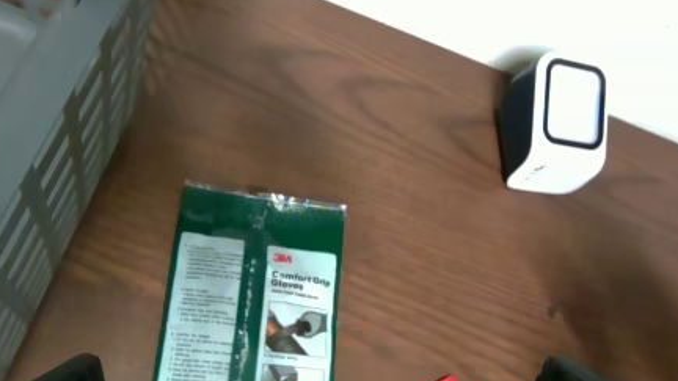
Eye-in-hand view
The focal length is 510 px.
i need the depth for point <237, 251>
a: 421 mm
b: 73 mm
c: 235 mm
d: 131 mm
a
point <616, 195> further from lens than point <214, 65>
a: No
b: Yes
b
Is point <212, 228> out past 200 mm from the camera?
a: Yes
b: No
a
